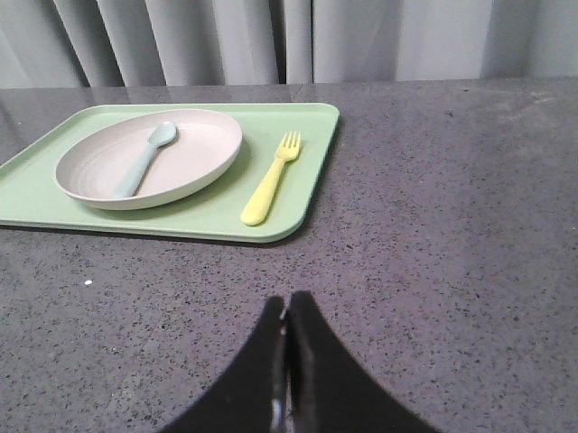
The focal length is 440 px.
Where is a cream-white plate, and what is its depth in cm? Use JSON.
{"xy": [205, 148], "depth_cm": 51.8}
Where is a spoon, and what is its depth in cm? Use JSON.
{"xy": [165, 133], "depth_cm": 54.5}
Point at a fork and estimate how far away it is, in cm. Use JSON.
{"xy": [256, 211], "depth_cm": 39.6}
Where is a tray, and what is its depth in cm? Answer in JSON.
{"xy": [32, 202], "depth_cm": 47.3}
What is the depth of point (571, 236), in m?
0.34
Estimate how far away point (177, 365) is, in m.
0.29
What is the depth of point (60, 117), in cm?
67.0
